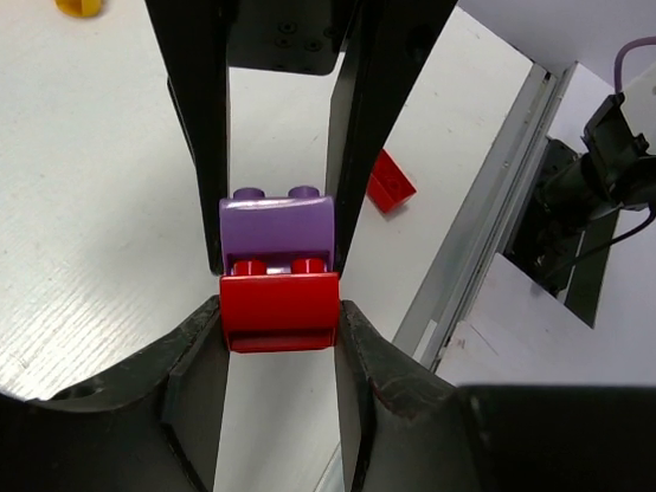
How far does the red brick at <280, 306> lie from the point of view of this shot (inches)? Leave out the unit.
4.9
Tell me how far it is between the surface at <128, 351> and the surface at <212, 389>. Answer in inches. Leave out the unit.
8.8
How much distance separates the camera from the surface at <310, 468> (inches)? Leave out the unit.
12.5
